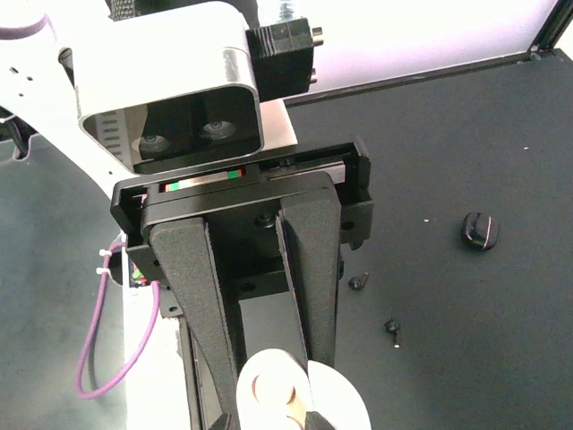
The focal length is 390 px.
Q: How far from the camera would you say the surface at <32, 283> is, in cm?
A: 51.4
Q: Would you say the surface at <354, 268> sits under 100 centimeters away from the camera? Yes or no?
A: yes
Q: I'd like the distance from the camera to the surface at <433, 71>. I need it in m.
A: 0.747
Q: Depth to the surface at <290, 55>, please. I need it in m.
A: 0.097
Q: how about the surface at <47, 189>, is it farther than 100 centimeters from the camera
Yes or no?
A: no
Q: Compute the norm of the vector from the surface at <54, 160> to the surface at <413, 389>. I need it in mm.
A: 638
